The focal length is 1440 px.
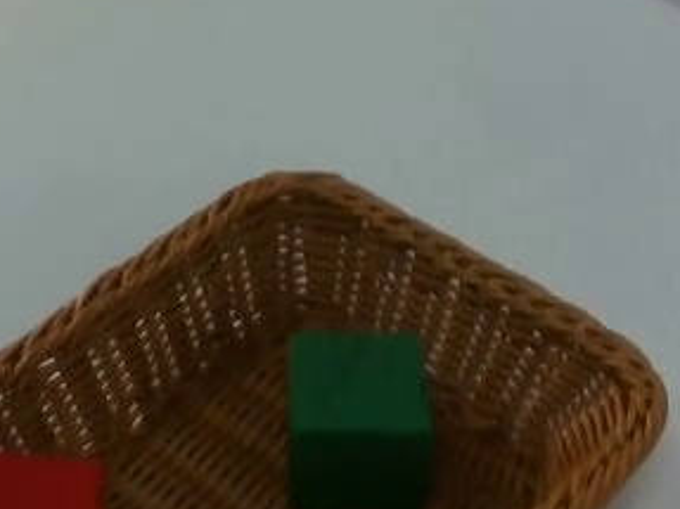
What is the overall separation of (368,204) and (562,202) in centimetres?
14.5

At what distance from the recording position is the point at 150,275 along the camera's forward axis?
0.555 metres

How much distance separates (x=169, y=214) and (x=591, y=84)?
0.792 ft

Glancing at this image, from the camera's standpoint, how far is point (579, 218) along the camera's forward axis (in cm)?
69.3

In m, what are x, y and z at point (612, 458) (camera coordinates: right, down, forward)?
(0.091, 0.069, 0.500)

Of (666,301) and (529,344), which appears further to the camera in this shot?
(666,301)

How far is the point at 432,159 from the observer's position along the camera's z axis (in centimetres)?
72.0

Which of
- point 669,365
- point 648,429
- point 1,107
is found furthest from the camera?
point 1,107

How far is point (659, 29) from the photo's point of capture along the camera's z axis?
2.672 ft

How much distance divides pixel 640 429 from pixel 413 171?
9.23 inches

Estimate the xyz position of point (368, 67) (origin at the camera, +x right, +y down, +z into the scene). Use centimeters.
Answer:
(1.5, -10.0, 77.5)

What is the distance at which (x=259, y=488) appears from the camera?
54.9 cm

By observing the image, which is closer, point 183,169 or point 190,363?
point 190,363

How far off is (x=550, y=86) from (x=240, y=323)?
256 mm

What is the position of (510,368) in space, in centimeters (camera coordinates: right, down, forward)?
(6.5, 4.4, 56.5)

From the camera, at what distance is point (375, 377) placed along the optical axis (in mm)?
523

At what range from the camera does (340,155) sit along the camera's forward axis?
0.718 metres

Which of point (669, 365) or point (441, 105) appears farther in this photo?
point (441, 105)

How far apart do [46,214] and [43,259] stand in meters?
0.031

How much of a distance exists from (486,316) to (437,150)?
0.584 feet

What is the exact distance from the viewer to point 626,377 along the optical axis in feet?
1.731

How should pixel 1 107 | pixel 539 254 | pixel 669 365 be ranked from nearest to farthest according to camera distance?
1. pixel 669 365
2. pixel 539 254
3. pixel 1 107

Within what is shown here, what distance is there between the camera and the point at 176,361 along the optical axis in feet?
1.893
